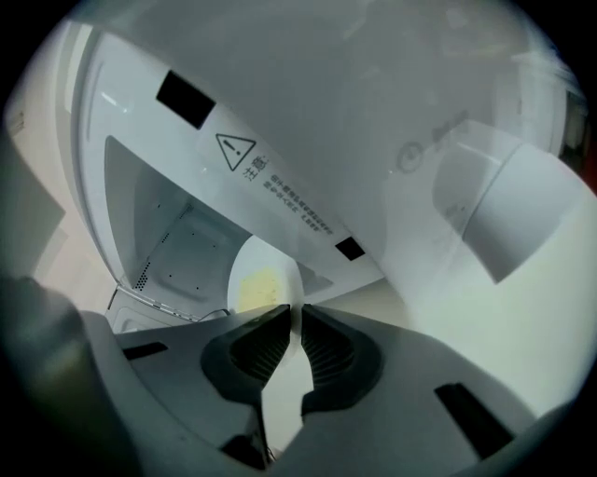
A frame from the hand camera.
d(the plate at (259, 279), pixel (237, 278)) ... 0.046m
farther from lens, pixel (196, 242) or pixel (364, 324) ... pixel (196, 242)
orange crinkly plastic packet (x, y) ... no orange crinkly plastic packet visible
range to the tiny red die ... not found
